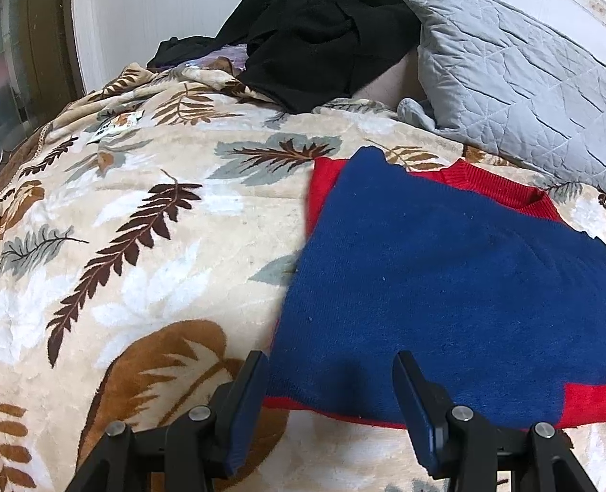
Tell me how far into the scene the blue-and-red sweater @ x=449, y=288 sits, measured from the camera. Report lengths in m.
0.188 m
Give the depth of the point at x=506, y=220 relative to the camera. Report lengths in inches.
9.9 in
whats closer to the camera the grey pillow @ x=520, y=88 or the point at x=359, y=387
the point at x=359, y=387
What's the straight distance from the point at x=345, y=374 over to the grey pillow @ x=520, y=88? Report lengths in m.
0.501 m
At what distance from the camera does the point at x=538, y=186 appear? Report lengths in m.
0.347 m
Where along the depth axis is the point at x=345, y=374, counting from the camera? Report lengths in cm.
15.3 cm
